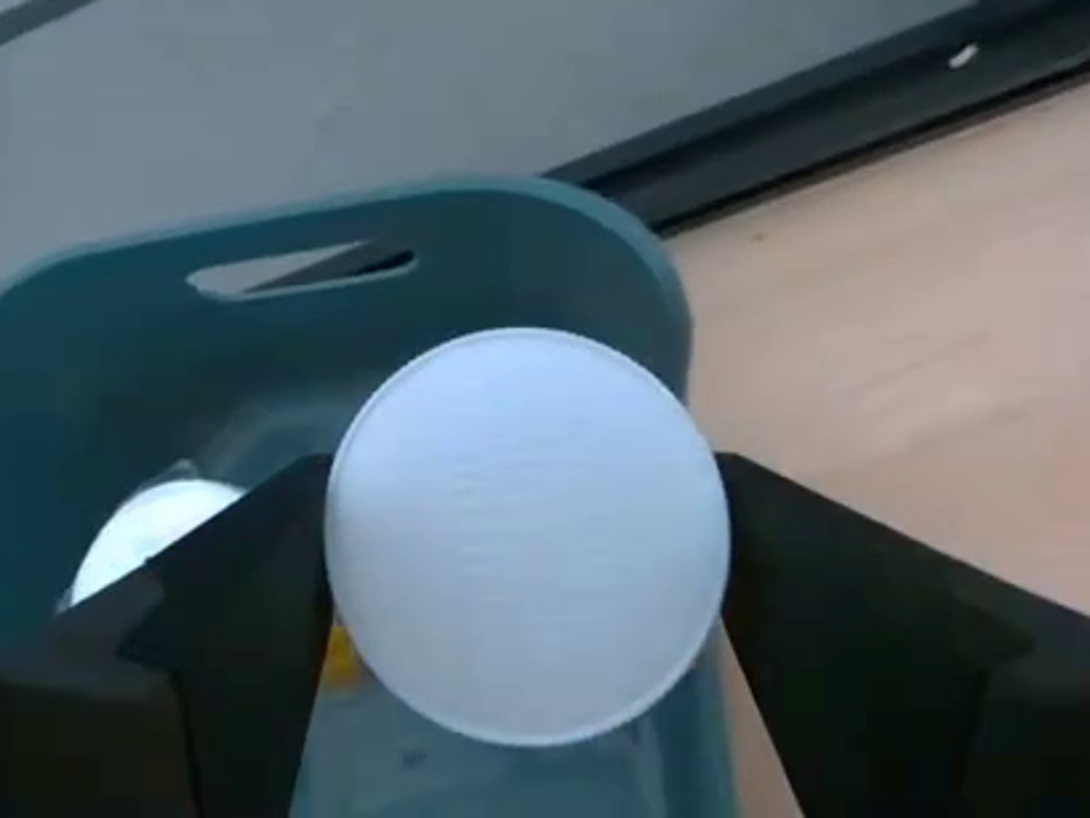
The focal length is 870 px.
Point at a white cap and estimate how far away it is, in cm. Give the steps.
Position in the image: (526, 488)
Opposite edges: (527, 329), (527, 744)
Span in the image = 744 - 329 = 415 px
Real span ≈ 4.3 cm
Distance = focal length × real span / span in the image = 870 × 4.3 / 415 = 9.0 cm
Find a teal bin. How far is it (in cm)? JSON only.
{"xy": [115, 374], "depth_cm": 18.6}
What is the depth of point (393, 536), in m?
0.092
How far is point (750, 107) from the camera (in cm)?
19.2
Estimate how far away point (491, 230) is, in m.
0.149
